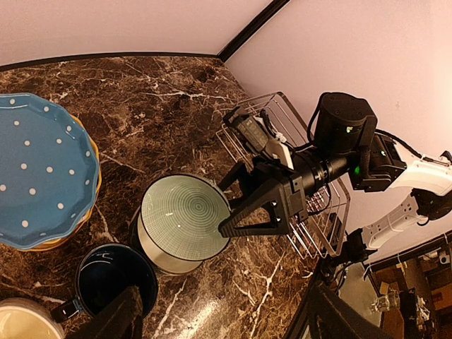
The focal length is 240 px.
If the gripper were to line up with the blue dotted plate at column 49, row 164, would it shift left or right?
The blue dotted plate at column 49, row 164 lies to the gripper's left.
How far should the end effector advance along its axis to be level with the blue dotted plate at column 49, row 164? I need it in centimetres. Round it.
Along where the gripper points, the separation between its tips and the blue dotted plate at column 49, row 164 is 16 cm.
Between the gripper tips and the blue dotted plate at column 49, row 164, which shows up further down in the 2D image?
The gripper tips are further down in the 2D image.
